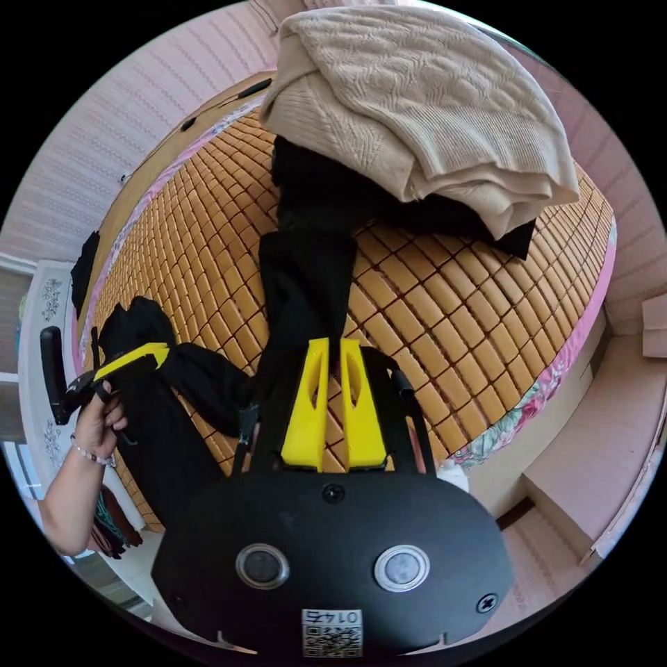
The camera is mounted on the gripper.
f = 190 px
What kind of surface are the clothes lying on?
A tan tiled mat on a bed

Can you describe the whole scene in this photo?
A gripper with yellow fingers is held over a bed covered with a tan tiled mat, where black clothing and a cream knitted garment lie. On the left, a hand wearing a bracelet holds a second yellow-tipped gripper near some black fabric. The walls have pink patterned wallpaper.

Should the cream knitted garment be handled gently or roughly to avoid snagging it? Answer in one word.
Gently

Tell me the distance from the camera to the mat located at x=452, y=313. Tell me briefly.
Maybe 5.8 in.

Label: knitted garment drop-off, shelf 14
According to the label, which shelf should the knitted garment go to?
Shelf 14

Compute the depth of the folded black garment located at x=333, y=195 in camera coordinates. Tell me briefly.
Maybe 5.5 in.

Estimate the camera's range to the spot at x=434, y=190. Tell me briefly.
The depth is 3.8 in.

